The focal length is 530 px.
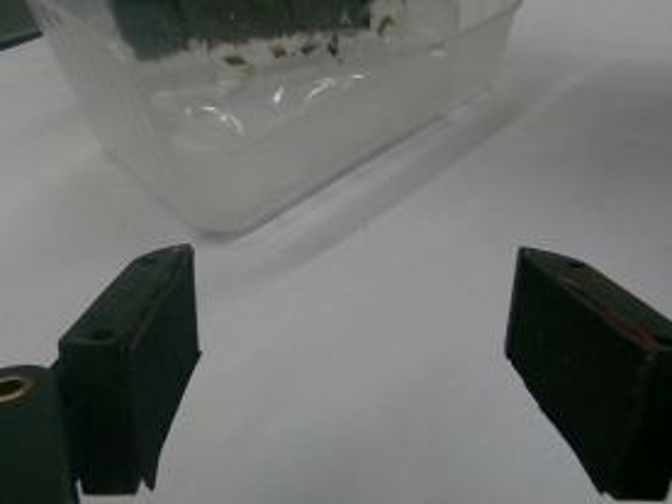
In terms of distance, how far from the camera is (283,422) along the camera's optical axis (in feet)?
0.59

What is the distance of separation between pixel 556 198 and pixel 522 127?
2.38 inches

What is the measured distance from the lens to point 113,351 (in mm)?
67

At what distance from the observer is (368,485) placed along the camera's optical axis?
0.543 feet

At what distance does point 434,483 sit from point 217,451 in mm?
70

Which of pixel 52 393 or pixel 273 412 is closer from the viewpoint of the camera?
pixel 52 393

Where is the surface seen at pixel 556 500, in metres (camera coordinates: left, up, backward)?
(-0.066, -0.075, -0.163)

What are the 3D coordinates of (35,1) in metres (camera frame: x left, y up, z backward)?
(0.129, 0.107, -0.217)

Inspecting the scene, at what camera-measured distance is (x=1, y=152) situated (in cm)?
29.6

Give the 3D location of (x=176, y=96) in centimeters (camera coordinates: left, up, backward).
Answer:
(9.8, 9.5, -31.8)

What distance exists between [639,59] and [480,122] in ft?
0.44

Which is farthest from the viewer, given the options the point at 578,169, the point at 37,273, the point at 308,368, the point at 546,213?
the point at 578,169

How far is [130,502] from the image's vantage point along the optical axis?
16.1 cm

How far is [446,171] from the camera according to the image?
0.28 metres

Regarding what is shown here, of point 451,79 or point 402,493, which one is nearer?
point 402,493

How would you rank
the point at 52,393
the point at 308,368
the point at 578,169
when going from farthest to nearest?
1. the point at 578,169
2. the point at 308,368
3. the point at 52,393

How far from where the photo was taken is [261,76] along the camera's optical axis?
1.118 ft

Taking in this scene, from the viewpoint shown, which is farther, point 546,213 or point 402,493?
point 546,213

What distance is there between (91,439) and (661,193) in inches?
10.80

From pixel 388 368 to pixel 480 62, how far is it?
193mm

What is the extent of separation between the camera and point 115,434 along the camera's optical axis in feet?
0.23

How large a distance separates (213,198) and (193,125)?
107mm

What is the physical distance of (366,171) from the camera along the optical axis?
27.5 cm
